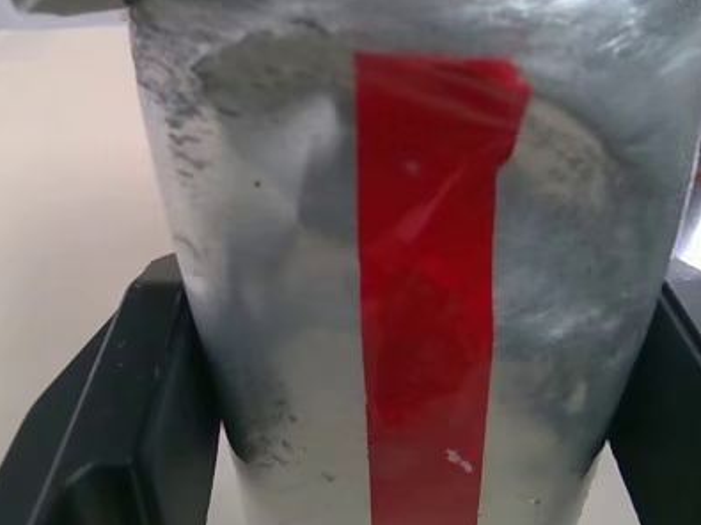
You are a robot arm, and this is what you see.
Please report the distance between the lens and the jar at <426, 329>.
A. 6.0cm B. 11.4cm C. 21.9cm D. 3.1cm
A
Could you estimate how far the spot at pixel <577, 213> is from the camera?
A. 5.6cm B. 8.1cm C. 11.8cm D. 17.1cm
A
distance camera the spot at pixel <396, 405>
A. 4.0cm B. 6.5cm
B
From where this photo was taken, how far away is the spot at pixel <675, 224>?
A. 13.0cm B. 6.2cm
B
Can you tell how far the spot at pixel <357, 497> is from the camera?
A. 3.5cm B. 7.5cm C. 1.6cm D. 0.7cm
B
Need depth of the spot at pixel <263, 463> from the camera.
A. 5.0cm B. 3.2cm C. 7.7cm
C
